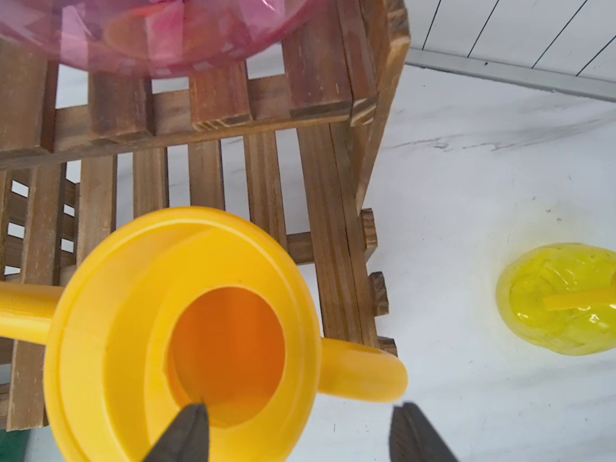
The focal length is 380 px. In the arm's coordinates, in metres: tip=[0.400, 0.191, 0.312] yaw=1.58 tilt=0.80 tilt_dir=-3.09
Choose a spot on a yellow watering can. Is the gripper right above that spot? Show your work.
Yellow watering can: at (182, 319)
Spot straight below the gripper: (304, 408)
Error right in the picture ≈ -0.046 m
Error up in the picture ≈ 0.026 m
Picture right, in the arm's axes = (cos(yaw), sin(yaw)) = (cos(1.58), sin(1.58)) = (-0.009, 1.000)
Picture up, in the arm's axes = (-sin(yaw), cos(yaw)) = (-1.000, -0.009)
Move = error right × picture right + error up × picture up = -0.046 × (-0.009, 1.000) + 0.026 × (-1.000, -0.009) = (-0.026, -0.046) m
New position = tip + move = (0.400, 0.191) + (-0.026, -0.046) = (0.374, 0.145) m
Distance to move = √((-0.026)² + (-0.046)²) = 0.053 m
Lined up (within 0.02 m)? 0.053 ≥ 0.02, so no
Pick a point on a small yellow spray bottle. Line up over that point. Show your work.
Small yellow spray bottle: at (577, 299)
Spot straight below the gripper: (304, 408)
Error right in the picture ≈ 0.180 m
Error up in the picture ≈ 0.050 m
Picture right, in the arm's axes = (cos(yaw), sin(yaw)) = (cos(1.58), sin(1.58)) = (-0.009, 1.000)
Picture up, in the arm's axes = (-sin(yaw), cos(yaw)) = (-1.000, -0.009)
Move = error right × picture right + error up × picture up = 0.180 × (-0.009, 1.000) + 0.050 × (-1.000, -0.009) = (-0.052, 0.180) m
New position = tip + move = (0.400, 0.191) + (-0.052, 0.180) = (0.348, 0.371) m
Distance to move = √((-0.052)² + 0.180²) = 0.187 m
Already lined up (within 0.02 m)? 0.187 ≥ 0.02, so no
